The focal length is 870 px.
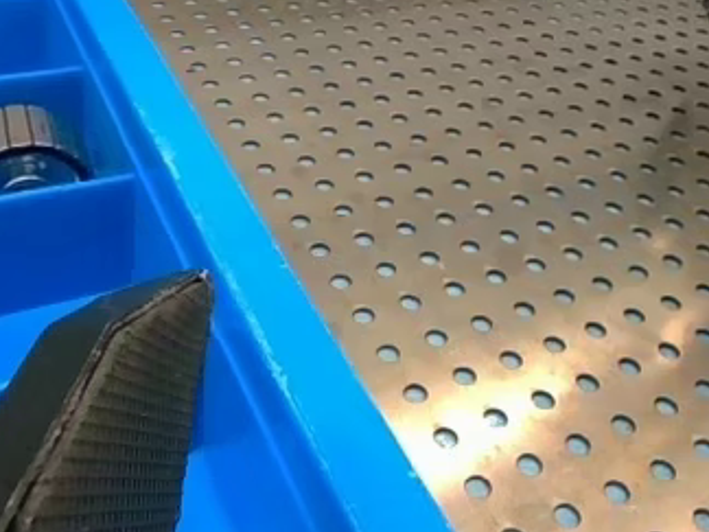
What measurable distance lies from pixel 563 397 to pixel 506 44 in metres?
0.21

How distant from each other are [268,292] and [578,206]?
0.19 meters

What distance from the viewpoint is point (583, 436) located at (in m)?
0.24

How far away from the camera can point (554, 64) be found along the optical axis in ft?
1.28

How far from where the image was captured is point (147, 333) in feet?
0.29

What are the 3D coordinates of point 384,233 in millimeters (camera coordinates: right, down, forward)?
(10, -11, 287)

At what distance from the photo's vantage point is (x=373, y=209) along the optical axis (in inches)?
11.66

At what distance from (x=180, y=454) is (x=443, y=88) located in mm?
289

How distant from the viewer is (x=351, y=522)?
123 millimetres

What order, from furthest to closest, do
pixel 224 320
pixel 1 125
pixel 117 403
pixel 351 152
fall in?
pixel 351 152 → pixel 1 125 → pixel 224 320 → pixel 117 403

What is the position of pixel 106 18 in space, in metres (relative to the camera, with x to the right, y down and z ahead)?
(-0.065, -0.065, 0.224)

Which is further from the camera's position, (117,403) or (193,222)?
(193,222)

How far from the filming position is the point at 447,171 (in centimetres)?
31.5

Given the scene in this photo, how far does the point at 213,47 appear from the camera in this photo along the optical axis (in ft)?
1.20

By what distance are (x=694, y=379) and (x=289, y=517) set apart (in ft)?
0.52

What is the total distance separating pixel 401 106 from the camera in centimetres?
34.5

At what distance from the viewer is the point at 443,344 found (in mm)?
254

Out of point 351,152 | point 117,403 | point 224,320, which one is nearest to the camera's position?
point 117,403

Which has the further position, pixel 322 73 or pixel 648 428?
pixel 322 73

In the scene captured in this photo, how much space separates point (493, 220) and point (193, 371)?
210mm

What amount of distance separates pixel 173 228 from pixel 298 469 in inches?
2.65

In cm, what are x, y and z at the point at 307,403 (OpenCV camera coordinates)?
(-0.7, 2.1, 13.6)

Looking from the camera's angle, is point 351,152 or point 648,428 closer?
point 648,428
